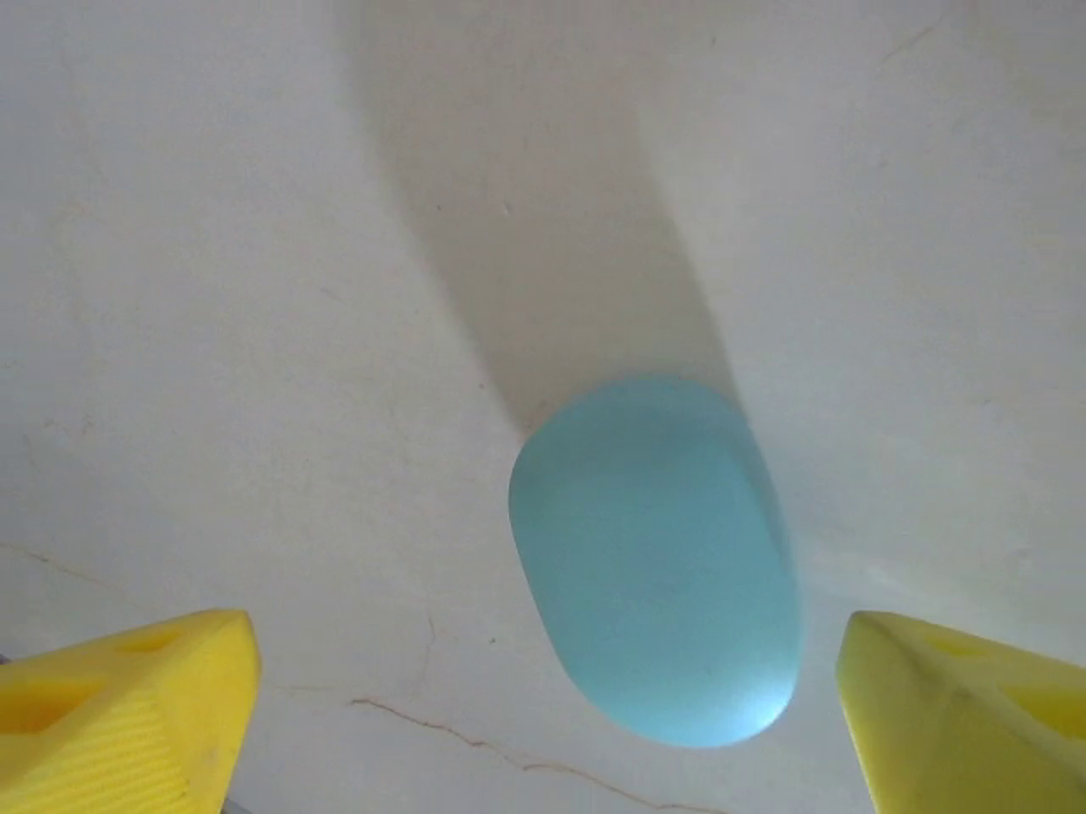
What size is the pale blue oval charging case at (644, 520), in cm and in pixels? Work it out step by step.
Actual size ≈ 5.8 cm
Edges: (601, 389), (720, 744)
Size in the image = √((720 - 601)² + (744 - 389)²) = 374 px
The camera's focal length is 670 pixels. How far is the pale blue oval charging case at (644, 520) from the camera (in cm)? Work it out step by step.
Depth = focal length × actual size / size in the image = 670 × 5.8 / 374 = 10.4 cm
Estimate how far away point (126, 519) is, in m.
0.19
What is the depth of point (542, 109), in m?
0.11
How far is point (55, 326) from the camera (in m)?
0.18
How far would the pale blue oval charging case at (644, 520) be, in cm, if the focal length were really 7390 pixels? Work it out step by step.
Depth = focal length × actual size / size in the image = 7390 × 5.8 / 374 = 114.6 cm
